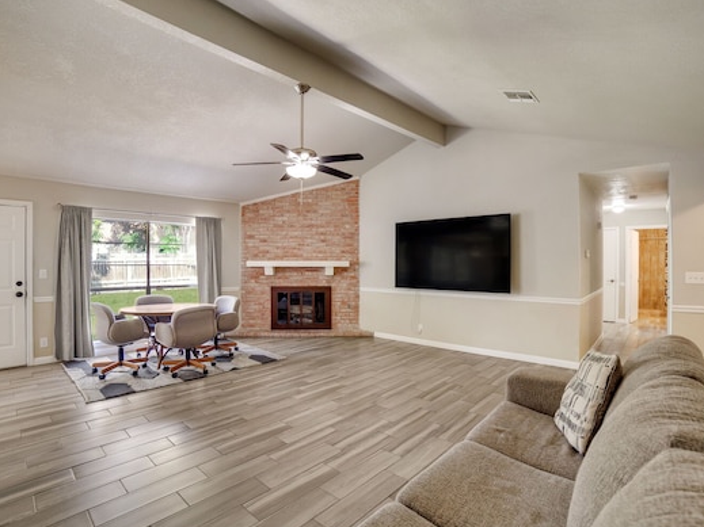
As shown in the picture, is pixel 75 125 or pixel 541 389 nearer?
pixel 541 389

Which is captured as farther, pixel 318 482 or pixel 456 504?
pixel 318 482

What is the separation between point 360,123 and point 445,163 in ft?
5.06

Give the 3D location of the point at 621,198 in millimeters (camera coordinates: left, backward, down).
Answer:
(-4602, -6320, -1108)

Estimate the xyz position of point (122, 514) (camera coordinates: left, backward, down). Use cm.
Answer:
(123, -201, 135)

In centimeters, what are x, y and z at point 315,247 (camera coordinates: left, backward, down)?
(68, -695, -30)

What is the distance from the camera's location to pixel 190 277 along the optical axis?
7.05 metres

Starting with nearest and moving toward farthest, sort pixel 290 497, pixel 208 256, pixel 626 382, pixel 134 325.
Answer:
pixel 626 382 → pixel 290 497 → pixel 134 325 → pixel 208 256

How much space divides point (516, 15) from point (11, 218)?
6.08 m

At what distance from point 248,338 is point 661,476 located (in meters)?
6.58

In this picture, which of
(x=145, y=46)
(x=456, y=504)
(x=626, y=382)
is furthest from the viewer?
(x=145, y=46)

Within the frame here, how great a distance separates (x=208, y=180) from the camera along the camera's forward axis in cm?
593

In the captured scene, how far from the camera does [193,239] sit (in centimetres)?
702

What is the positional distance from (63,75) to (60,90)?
0.26m

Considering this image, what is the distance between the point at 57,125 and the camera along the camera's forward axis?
12.5ft

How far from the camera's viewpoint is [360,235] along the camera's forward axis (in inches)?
267

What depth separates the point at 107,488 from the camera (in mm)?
2240

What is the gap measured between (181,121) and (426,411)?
386 cm

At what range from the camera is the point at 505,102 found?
3707 millimetres

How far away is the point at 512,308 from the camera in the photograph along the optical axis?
5018mm

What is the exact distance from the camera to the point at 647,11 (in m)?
1.79

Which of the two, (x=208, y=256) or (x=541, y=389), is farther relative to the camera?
(x=208, y=256)

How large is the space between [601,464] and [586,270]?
4623 millimetres
